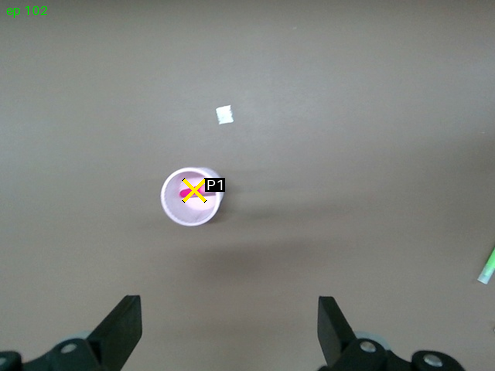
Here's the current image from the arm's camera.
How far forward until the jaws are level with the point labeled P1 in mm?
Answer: Approximately 363 mm.
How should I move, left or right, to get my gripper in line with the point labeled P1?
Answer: The answer is left.
